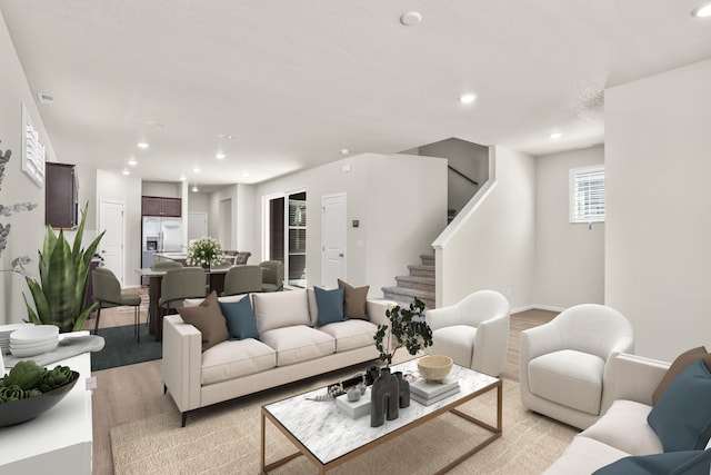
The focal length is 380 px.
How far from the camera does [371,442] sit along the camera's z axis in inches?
70.6

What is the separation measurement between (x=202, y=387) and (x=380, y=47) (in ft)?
9.18

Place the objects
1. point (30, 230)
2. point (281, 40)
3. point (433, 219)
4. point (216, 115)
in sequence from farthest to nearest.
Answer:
point (433, 219) > point (216, 115) > point (30, 230) > point (281, 40)

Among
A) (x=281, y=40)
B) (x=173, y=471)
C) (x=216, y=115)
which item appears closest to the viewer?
(x=173, y=471)

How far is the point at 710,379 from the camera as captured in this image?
1562 mm

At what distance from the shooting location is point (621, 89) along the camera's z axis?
141 inches

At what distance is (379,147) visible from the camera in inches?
238

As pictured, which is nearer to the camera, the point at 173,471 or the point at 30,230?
the point at 173,471

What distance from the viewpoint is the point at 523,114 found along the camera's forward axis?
4.40 m

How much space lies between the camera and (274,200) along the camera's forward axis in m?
9.66

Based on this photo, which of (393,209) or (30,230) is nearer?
(30,230)

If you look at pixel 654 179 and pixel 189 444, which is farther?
pixel 654 179

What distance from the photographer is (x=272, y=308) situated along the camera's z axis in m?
3.47

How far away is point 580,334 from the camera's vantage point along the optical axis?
117 inches

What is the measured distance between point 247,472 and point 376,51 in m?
2.97

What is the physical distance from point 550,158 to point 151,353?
659cm

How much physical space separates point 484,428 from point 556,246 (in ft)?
15.5

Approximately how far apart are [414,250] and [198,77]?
4528 mm

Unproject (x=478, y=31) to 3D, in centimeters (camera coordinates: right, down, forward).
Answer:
(86, -144, 264)

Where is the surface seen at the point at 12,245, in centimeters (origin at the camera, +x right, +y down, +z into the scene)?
(-247, 6, 272)

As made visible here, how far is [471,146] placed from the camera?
7.60 metres

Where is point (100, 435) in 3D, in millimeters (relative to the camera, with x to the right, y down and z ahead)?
(-1701, 1319, 2523)

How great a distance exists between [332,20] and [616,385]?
9.39 feet
